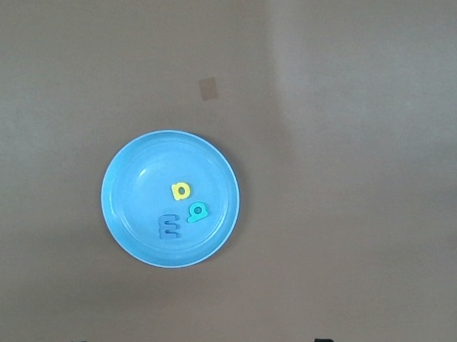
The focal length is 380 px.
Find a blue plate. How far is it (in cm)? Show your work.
Pixel: (170, 190)
Edge pixels: (101, 198), (238, 198)
Size in the image = 238 - 101 = 137 px
True size ≈ 19.6 cm
Depth = focal length × true size / size in the image = 380 × 19.6 / 137 = 54.4 cm
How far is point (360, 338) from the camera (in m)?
0.59
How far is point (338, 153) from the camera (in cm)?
55.0
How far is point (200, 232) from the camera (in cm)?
56.4
